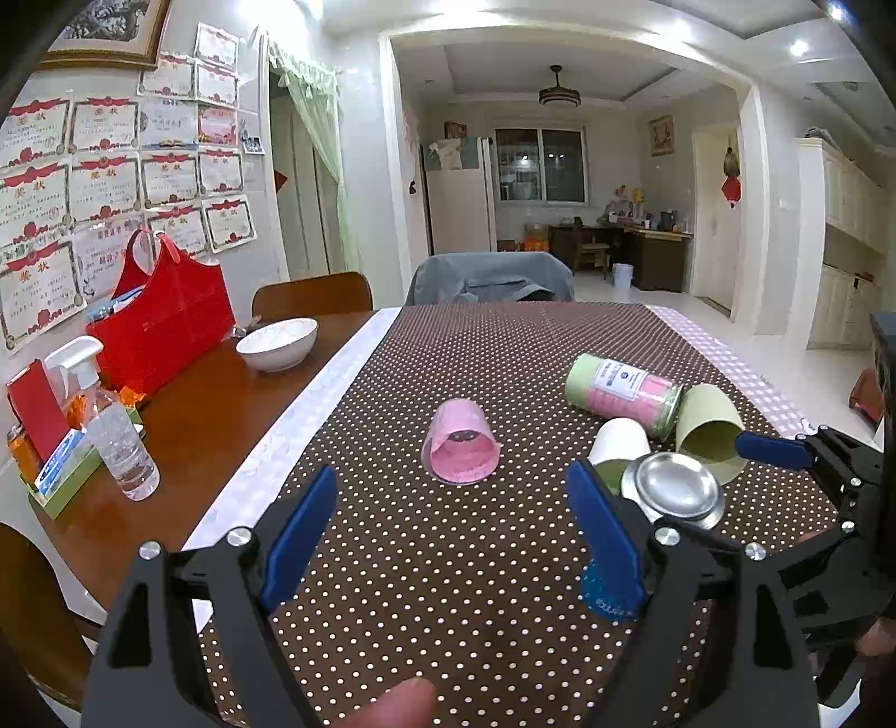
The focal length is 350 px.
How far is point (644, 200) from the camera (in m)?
4.00
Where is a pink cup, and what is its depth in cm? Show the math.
Location: (460, 444)
Endpoints: (428, 431), (499, 457)
Size in the image = sqrt((499 - 428)^2 + (457 - 431)^2) = 76 px
Real size: about 6.9 cm
Depth = focal length * real size / size in the image = 350 * 6.9 / 76 = 31.8 cm
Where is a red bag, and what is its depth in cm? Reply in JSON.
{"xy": [163, 328], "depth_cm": 58.6}
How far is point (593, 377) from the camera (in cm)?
36.8
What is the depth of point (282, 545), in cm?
7.1
